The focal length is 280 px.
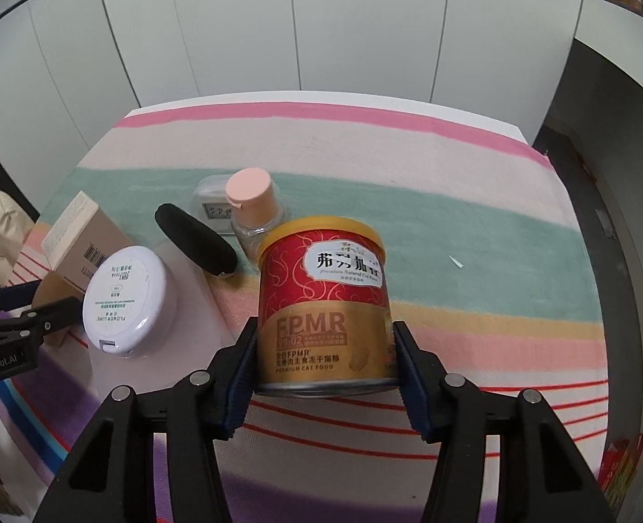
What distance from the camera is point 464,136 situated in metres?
0.221

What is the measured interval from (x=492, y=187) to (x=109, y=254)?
0.280 metres

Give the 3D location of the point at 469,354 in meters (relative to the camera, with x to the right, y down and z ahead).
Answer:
(0.077, 0.049, 0.125)

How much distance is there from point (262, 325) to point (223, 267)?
0.153ft

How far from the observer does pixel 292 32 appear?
681 mm

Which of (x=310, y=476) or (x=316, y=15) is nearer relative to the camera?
(x=310, y=476)

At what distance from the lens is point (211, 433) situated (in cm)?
6.2

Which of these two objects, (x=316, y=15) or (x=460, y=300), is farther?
(x=316, y=15)

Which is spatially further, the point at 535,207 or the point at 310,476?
the point at 535,207

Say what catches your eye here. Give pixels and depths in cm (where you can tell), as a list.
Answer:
- small clear box [214,204]
- striped cloth [481,222]: 16.8 cm
- pink cap [254,213]: 11.3 cm
- black oval case [196,240]: 12.1 cm

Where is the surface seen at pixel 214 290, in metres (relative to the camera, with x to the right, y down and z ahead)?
(-0.061, 0.017, 0.151)

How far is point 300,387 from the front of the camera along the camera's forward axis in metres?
0.077

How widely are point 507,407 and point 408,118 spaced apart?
0.831 feet

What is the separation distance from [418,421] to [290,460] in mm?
72

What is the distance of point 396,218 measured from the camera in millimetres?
172

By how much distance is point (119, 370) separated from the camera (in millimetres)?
124

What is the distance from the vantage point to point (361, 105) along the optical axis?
9.79 inches

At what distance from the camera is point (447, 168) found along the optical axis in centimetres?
19.6
